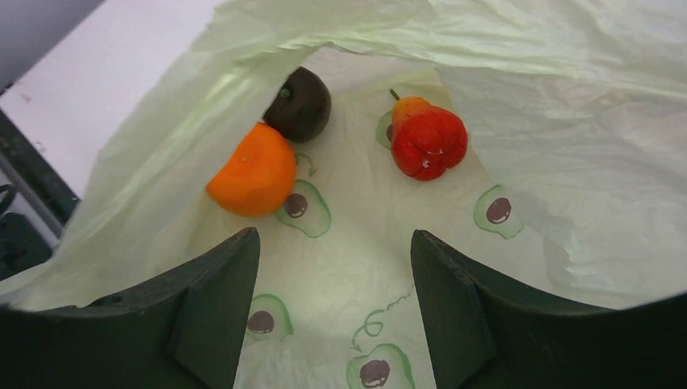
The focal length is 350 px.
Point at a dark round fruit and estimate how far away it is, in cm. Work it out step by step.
Pixel: (300, 103)
Endpoints: (283, 136), (321, 80)
Size in the image = √((321 − 283)² + (136 − 80)²) = 68 px
Physical size ≈ 5.7 cm
Depth = focal length × physical size / size in the image = 350 × 5.7 / 68 = 29.3 cm
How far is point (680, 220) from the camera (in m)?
0.272
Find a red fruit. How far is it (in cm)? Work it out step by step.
Pixel: (428, 142)
Endpoints: (396, 163), (460, 119)
Size in the image = √((460 − 396)² + (163 − 119)²) = 78 px
Physical size ≈ 6.3 cm
Depth = focal length × physical size / size in the image = 350 × 6.3 / 78 = 28.3 cm
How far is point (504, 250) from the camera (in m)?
0.284
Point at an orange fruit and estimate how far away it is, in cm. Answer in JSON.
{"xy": [253, 172], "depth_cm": 26.9}
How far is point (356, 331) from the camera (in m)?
0.282
